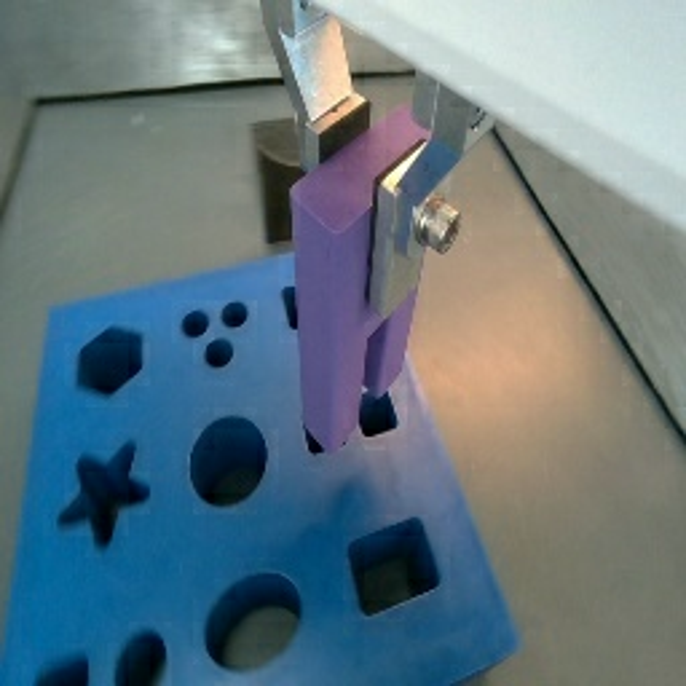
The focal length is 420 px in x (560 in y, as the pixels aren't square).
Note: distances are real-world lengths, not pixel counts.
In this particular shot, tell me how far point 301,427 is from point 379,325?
0.099 meters

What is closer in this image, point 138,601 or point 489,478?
point 138,601

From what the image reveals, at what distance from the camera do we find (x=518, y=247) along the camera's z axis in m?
0.407

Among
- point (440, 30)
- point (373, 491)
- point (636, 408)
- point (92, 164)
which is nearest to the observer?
point (440, 30)

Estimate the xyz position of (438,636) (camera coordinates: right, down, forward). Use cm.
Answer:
(4.9, 10.3, 19.6)

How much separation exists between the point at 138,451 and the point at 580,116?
0.776 ft

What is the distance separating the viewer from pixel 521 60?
0.065 meters

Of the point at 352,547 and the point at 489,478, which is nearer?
the point at 352,547

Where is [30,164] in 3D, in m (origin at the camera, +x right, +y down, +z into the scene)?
(-0.319, -0.143, 0.436)

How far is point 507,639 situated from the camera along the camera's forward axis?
0.645 ft

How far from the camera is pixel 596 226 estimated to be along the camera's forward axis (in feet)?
1.286

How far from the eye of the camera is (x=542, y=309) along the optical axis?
369 mm

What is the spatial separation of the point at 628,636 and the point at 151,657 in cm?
26.7

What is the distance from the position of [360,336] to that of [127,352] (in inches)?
7.76

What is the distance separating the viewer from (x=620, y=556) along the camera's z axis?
10.56 inches

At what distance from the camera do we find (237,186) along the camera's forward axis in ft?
1.425

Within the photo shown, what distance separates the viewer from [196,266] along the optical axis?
376 millimetres

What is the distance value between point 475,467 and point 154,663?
0.215 m

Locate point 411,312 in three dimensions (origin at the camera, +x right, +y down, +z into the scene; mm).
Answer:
(33, -11, 184)

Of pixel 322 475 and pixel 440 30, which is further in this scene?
pixel 322 475

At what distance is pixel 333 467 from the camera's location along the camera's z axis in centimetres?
23.5

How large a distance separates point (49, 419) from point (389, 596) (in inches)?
8.41

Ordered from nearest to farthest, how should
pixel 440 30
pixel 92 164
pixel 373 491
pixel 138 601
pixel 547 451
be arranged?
pixel 440 30
pixel 138 601
pixel 373 491
pixel 547 451
pixel 92 164
